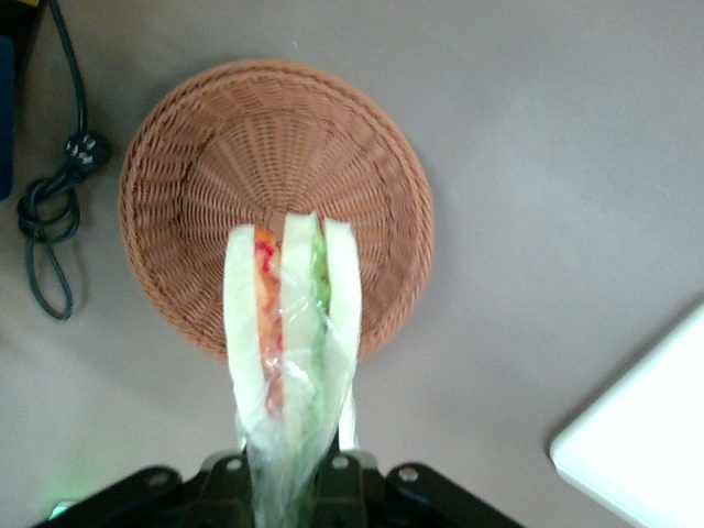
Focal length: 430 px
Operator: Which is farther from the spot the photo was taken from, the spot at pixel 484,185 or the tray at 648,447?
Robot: The tray at 648,447
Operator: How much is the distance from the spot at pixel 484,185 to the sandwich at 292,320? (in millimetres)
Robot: 302 mm
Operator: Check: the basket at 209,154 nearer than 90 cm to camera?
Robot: Yes
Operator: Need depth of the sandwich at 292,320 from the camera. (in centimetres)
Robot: 16.8 cm
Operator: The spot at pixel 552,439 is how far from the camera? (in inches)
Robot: 19.2 in
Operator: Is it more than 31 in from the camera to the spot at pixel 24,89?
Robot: No
